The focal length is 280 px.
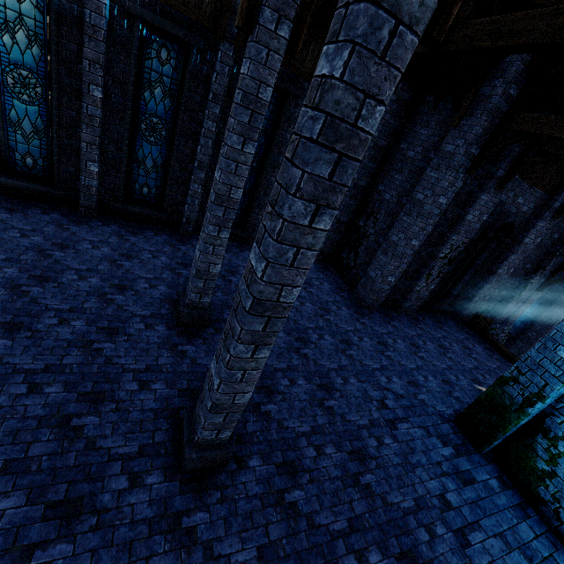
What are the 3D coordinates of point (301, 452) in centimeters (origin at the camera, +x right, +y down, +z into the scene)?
(35, 302, 499)

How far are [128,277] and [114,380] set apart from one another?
124 inches

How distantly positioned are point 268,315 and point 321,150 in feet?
5.19

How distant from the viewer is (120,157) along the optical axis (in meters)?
8.50

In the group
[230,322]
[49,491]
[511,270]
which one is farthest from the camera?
[511,270]

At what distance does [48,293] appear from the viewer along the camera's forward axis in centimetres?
584

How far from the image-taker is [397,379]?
776 centimetres

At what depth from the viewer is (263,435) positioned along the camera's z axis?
4.99 m

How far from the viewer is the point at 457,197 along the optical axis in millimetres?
9211

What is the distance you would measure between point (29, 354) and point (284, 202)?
5169 mm

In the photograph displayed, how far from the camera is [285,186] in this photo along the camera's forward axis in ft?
7.64

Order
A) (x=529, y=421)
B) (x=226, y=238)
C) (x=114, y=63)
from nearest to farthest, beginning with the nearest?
(x=226, y=238)
(x=529, y=421)
(x=114, y=63)

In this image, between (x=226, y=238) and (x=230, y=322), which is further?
(x=226, y=238)

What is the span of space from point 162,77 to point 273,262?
8.42 metres

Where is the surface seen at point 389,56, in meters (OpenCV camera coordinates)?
(0.71, -1.49, 1.87)

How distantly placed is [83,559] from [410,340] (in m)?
9.53

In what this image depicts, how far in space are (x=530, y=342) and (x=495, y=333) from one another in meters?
5.91

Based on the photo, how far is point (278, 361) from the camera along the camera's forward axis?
21.8 ft

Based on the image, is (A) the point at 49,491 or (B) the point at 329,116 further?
(A) the point at 49,491

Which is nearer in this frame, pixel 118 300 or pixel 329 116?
pixel 329 116

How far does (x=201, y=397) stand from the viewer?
3.87 m

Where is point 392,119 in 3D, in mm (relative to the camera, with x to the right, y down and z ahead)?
(3974, -5842, 10133)

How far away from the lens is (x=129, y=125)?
8.12m
